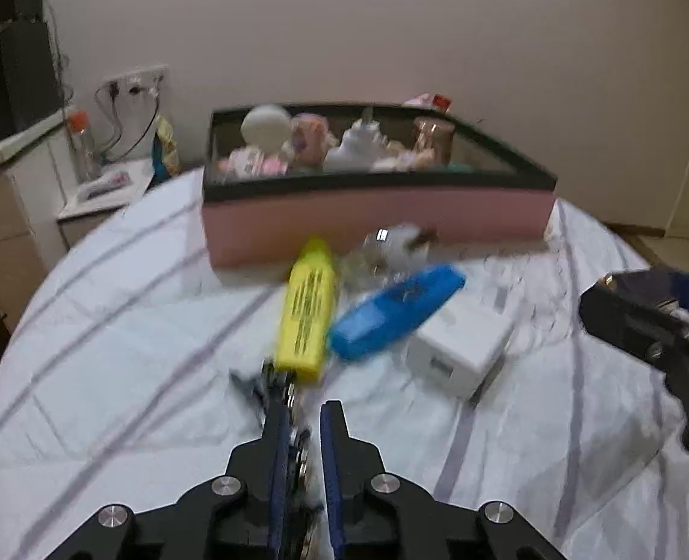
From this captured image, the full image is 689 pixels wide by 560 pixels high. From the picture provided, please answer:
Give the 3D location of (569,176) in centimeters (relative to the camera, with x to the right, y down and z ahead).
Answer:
(125.7, -59.7, 172.9)

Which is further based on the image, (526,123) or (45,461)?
(526,123)

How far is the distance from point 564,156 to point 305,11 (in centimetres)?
144.4

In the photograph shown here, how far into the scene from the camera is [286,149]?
333mm

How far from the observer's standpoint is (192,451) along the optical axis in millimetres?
129

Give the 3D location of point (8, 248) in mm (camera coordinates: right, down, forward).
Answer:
(-928, -119, 717)

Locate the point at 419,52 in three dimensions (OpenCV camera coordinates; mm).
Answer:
(312, -879, 1217)

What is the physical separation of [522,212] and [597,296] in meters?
0.19

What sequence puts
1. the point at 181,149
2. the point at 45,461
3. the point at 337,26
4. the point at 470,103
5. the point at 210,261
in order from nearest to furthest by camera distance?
the point at 45,461 < the point at 210,261 < the point at 337,26 < the point at 181,149 < the point at 470,103

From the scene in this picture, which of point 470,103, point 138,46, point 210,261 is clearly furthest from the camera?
point 470,103

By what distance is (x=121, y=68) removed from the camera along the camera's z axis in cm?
97.2

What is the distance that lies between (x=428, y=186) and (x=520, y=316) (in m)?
0.10

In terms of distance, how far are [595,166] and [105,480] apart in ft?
7.79

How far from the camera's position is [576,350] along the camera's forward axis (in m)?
0.19

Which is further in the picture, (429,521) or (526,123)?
(526,123)

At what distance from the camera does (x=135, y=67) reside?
98.7cm

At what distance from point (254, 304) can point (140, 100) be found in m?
1.25

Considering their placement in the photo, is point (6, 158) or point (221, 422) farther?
point (6, 158)

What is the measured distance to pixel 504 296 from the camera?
8.96 inches

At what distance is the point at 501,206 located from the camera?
0.871ft

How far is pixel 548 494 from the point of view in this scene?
0.12 m

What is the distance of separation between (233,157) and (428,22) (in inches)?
51.05

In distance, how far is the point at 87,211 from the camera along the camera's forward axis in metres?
0.89
